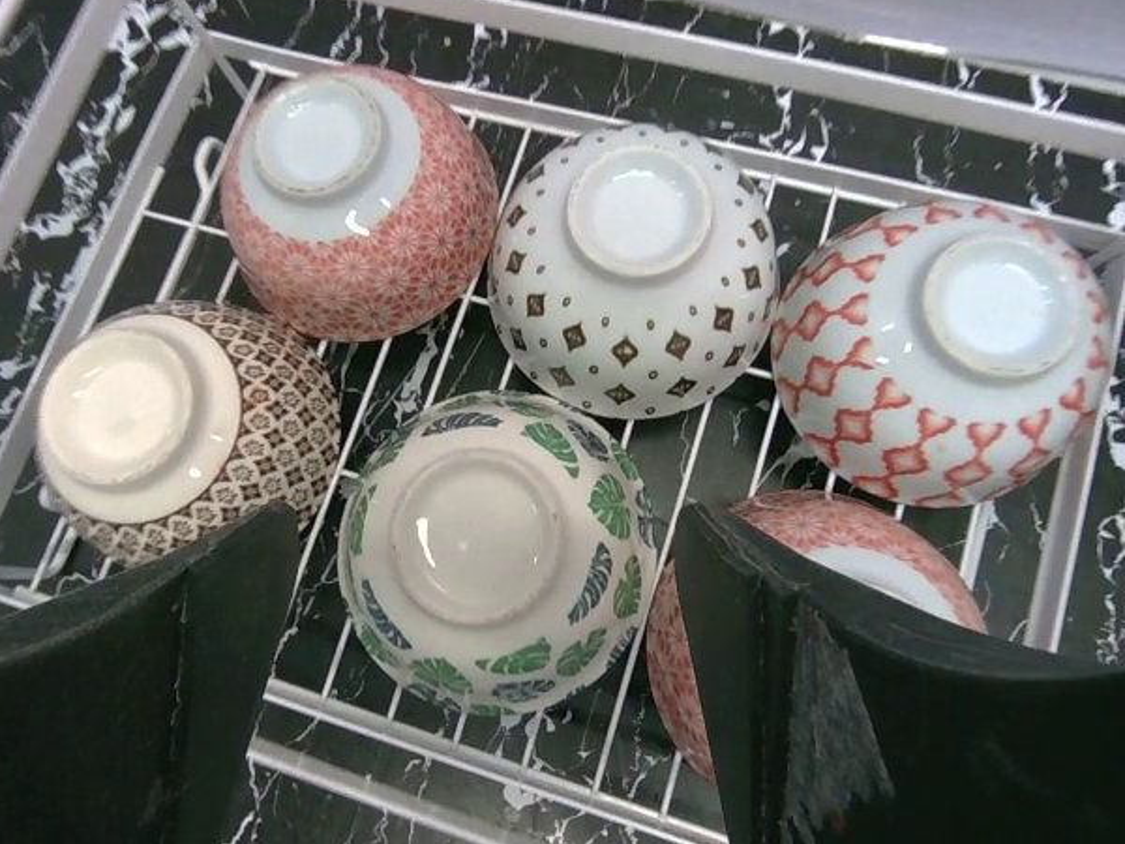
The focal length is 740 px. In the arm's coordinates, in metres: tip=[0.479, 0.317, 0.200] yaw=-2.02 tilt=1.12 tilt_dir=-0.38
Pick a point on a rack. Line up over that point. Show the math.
Rack: pixel (452, 743)
Spot straight below the gripper: (529, 548)
Gap right in the picture ≈ -0.044 m
Gap up in the picture ≈ -0.073 m
Picture right, in the arm's axes = (cos(yaw), sin(yaw)) = (cos(-2.02), sin(-2.02)) = (-0.434, -0.901)
Picture up, in the arm's axes = (-sin(yaw), cos(yaw)) = (0.901, -0.434)
Move = gap right × picture right + gap up × picture up = -0.044 × (-0.434, -0.901) + (-0.073) × (0.901, -0.434) = (-0.047, 0.071) m
Target = tip + move = (0.479, 0.317) + (-0.047, 0.071) = (0.432, 0.388) m
Length of the move = √((-0.047)² + 0.071²) = 0.085 m
Lined up already (within 0.02 m)? 0.085 ≥ 0.02, so no
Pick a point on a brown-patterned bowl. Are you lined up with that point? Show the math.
Brown-patterned bowl: pixel (190, 415)
Spot straight below the gripper: (529, 548)
Gap right in the picture ≈ -0.110 m
Gap up in the picture ≈ 0.044 m
Picture right, in the arm's axes = (cos(yaw), sin(yaw)) = (cos(-2.02), sin(-2.02)) = (-0.434, -0.901)
Picture up, in the arm's axes = (-sin(yaw), cos(yaw)) = (0.901, -0.434)
Move = gap right × picture right + gap up × picture up = -0.110 × (-0.434, -0.901) + 0.044 × (0.901, -0.434) = (0.087, 0.080) m
Target = tip + move = (0.479, 0.317) + (0.087, 0.080) = (0.566, 0.397) m
Length of the move = √(0.087² + 0.080²) = 0.118 m
Lined up (within 0.02 m)? 0.118 ≥ 0.02, so no
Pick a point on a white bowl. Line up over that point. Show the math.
White bowl: pixel (944, 331)
Spot straight below the gripper: (529, 548)
Gap right in the picture ≈ 0.131 m
Gap up in the picture ≈ 0.065 m
Picture right, in the arm's axes = (cos(yaw), sin(yaw)) = (cos(-2.02), sin(-2.02)) = (-0.434, -0.901)
Picture up, in the arm's axes = (-sin(yaw), cos(yaw)) = (0.901, -0.434)
Move = gap right × picture right + gap up × picture up = 0.131 × (-0.434, -0.901) + 0.065 × (0.901, -0.434) = (0.002, -0.146) m
Target = tip + move = (0.479, 0.317) + (0.002, -0.146) = (0.481, 0.171) m
Length of the move = √(0.002² + (-0.146)²) = 0.146 m
Lined up already (within 0.02 m)? 0.146 ≥ 0.02, so no
